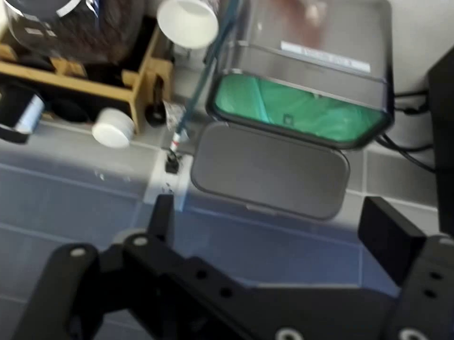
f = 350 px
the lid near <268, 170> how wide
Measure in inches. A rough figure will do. 5 in
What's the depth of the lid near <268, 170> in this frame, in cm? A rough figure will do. 51 cm
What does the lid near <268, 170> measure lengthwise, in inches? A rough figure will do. 9 in
